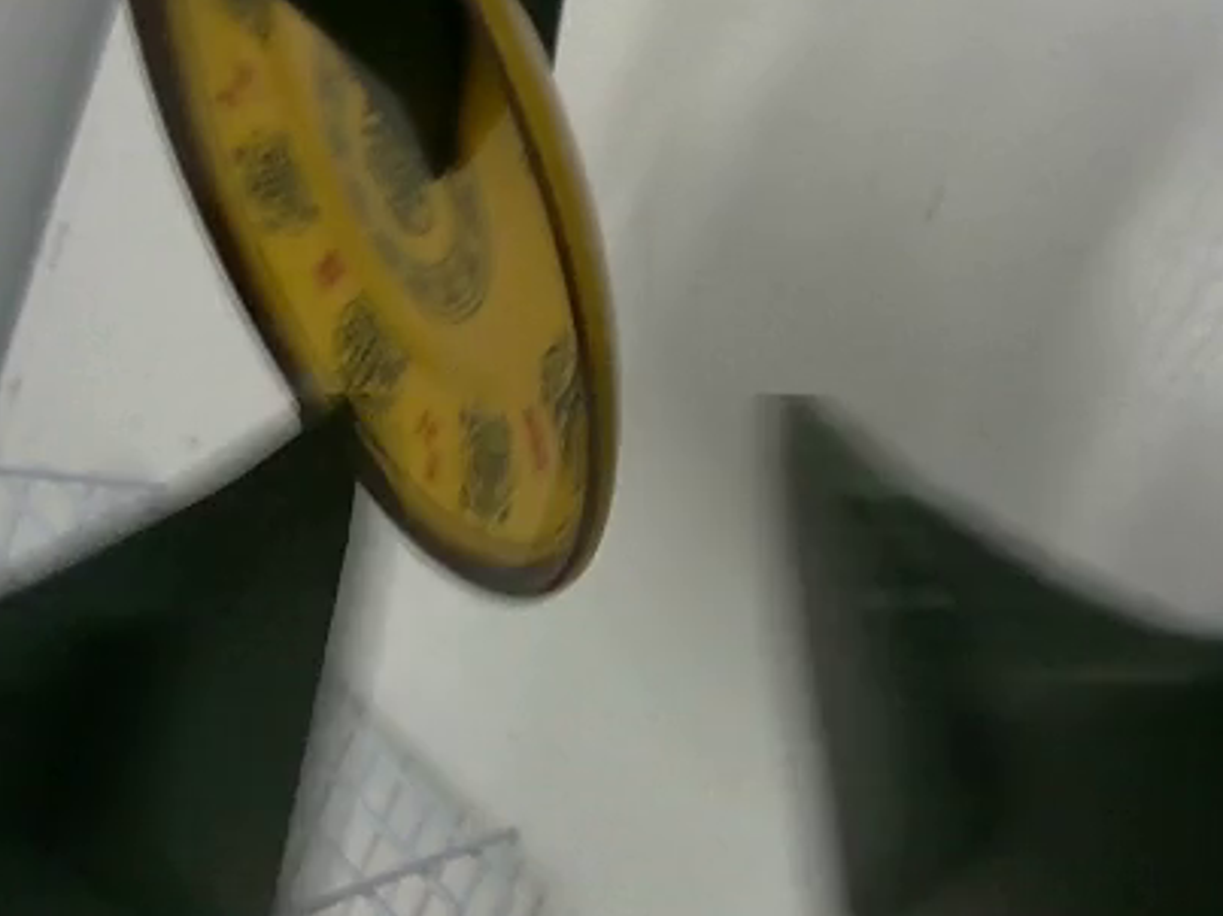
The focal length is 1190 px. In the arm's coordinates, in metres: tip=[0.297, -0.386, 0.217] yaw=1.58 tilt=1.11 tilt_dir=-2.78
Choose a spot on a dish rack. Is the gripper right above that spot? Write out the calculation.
Dish rack: pixel (417, 905)
Spot straight below the gripper: (1040, 423)
Gap right in the image ~ -0.234 m
Gap up in the image ~ -0.174 m
Image right, in the arm's axes = (cos(yaw), sin(yaw)) = (cos(1.58), sin(1.58)) = (-0.009, 1.000)
Image up, in the arm's axes = (-sin(yaw), cos(yaw)) = (-1.000, -0.009)
Move = gap right * image right + gap up * image up = -0.234 * (-0.009, 1.000) + (-0.174) * (-1.000, -0.009) = (0.176, -0.232) m
New position = tip + move = (0.297, -0.386) + (0.176, -0.232) = (0.473, -0.618) m
Distance to move = sqrt(0.176**2 + (-0.232)**2) = 0.291 m
Lined up (within 0.02 m)? 0.291 >= 0.02, so no
